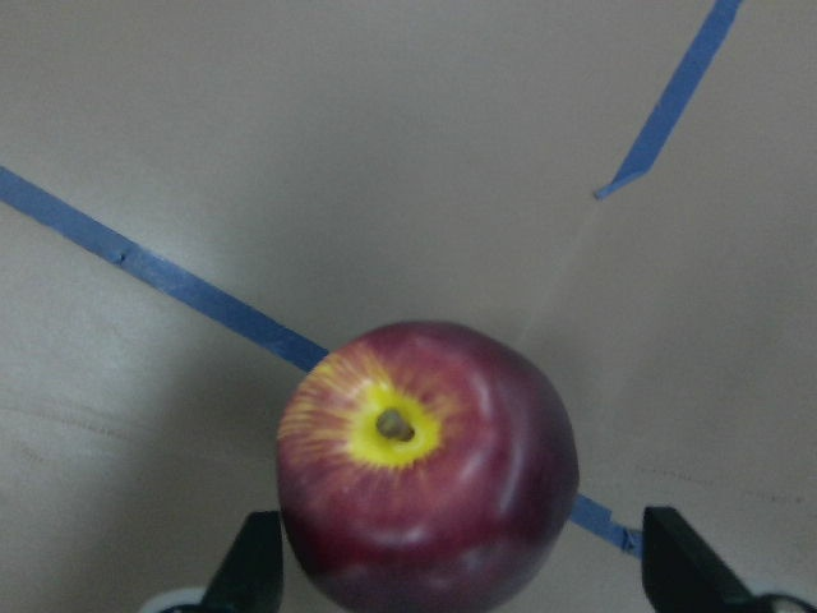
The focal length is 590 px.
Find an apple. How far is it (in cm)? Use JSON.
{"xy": [429, 469], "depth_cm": 14.1}
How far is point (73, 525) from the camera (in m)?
0.20
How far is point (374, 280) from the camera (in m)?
0.20
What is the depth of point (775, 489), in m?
0.21
